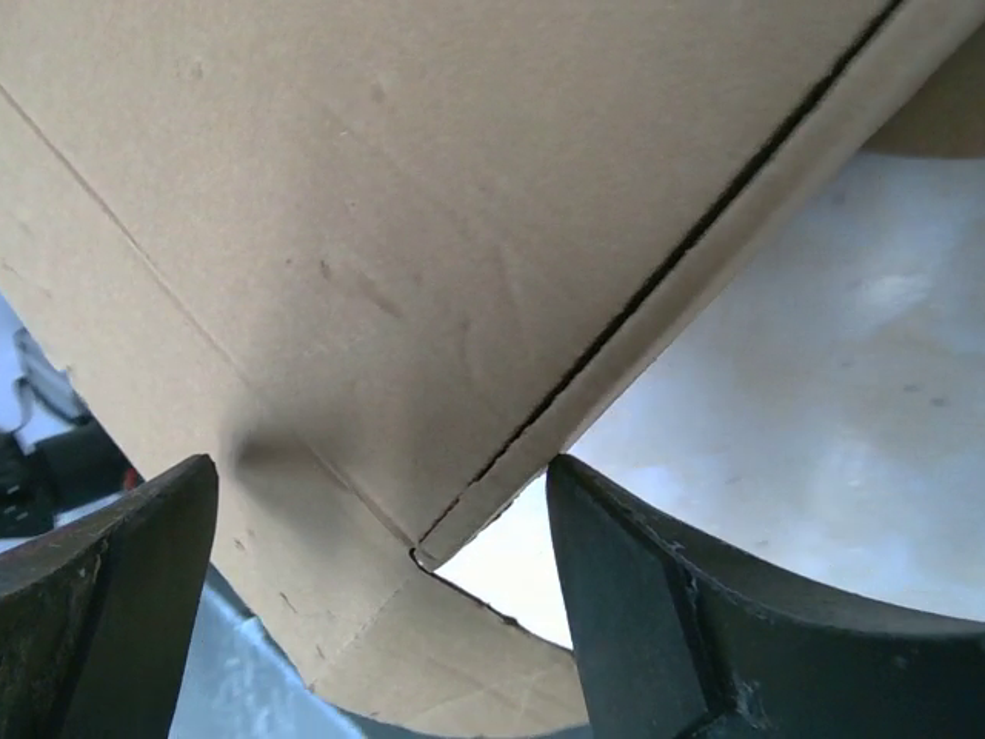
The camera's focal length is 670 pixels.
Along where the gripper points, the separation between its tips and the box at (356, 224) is 2 centimetres.
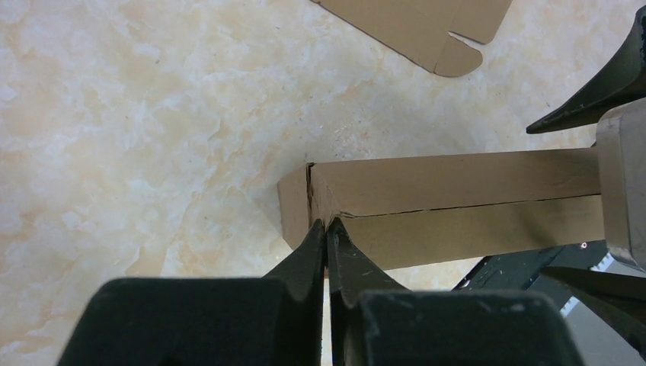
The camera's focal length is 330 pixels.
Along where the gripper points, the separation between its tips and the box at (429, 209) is 1 centimetre.
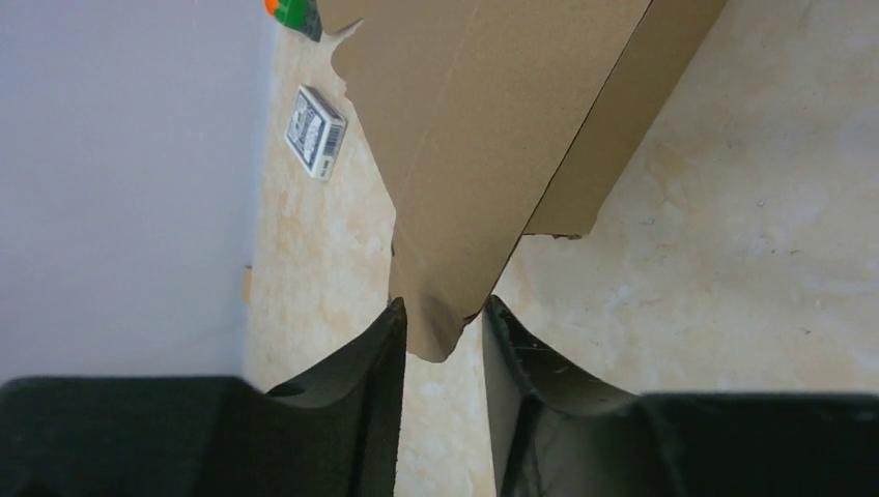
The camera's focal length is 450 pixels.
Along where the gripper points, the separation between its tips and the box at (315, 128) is 29 centimetres.
